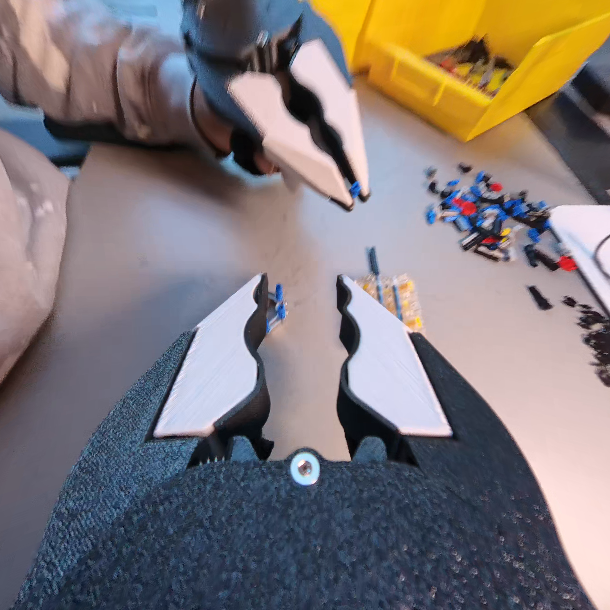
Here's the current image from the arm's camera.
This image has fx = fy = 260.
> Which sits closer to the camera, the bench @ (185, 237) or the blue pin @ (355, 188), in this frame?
the blue pin
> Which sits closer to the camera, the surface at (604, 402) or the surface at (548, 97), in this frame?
the surface at (604, 402)
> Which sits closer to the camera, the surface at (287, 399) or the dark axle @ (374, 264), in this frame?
the surface at (287, 399)
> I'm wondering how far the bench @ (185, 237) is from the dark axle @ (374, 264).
178 mm
